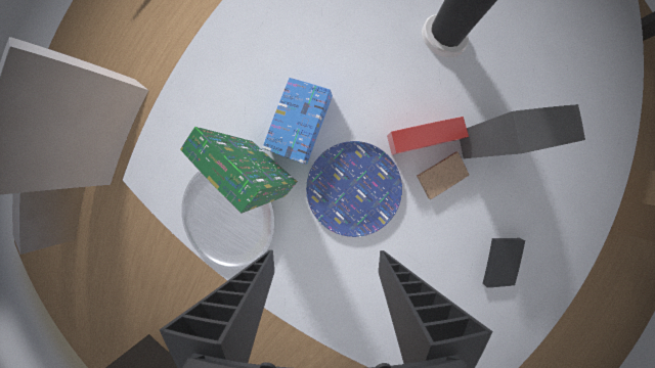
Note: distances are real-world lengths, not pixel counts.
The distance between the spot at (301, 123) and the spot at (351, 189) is 137 mm.
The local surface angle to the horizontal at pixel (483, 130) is 90°.
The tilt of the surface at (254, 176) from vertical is 0°.
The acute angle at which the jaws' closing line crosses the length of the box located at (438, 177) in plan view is 30°.
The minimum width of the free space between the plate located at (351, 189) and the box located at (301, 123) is 11 mm.
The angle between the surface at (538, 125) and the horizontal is 0°.
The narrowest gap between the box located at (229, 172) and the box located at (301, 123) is 8 mm.
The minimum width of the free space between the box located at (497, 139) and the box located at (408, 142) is 5 mm.
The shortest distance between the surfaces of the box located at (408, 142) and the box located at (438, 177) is 20 mm.
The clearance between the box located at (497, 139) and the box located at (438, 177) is 9 mm.
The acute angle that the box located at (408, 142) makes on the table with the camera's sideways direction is 14°.
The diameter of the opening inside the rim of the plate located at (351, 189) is 157 mm.
